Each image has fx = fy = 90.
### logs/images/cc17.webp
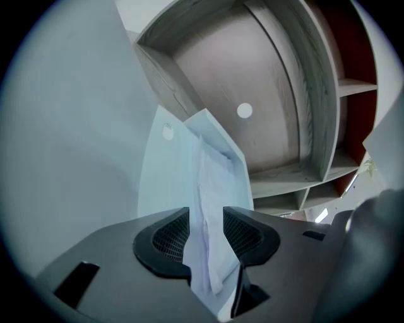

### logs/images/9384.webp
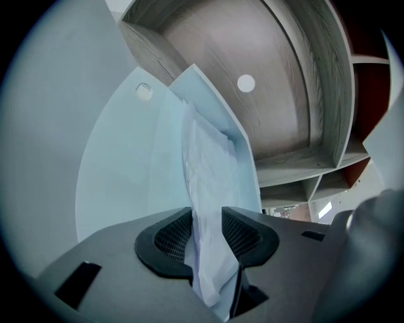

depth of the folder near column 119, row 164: 6.3 centimetres.
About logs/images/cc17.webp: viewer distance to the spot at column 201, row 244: 12.6 centimetres.
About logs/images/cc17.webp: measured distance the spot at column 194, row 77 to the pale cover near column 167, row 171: 29.7 centimetres.
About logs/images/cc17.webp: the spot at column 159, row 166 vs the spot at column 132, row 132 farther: The spot at column 159, row 166.
